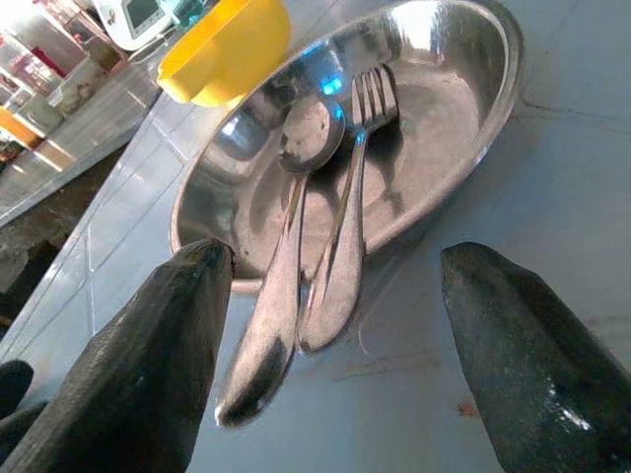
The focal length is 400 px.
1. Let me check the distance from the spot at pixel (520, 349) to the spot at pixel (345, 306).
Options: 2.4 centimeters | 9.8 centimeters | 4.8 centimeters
4.8 centimeters
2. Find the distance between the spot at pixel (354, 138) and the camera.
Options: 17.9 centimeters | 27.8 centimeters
17.9 centimeters
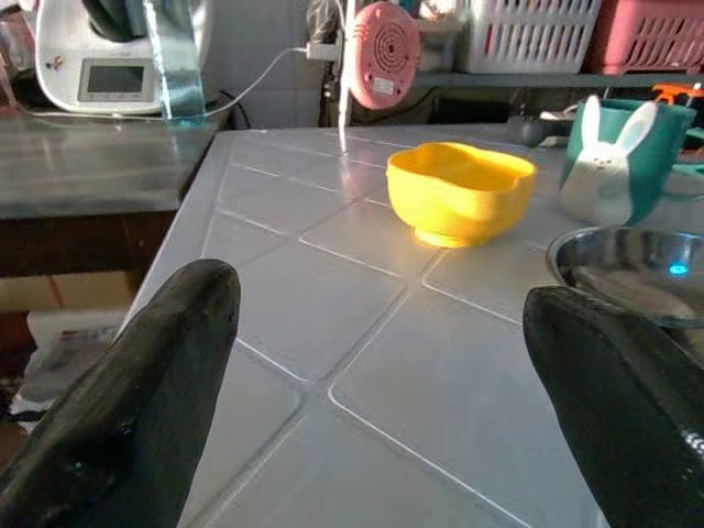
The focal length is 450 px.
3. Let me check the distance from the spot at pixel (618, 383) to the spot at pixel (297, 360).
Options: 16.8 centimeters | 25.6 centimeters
16.8 centimeters
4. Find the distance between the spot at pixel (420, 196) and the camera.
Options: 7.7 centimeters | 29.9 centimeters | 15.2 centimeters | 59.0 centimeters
29.9 centimeters
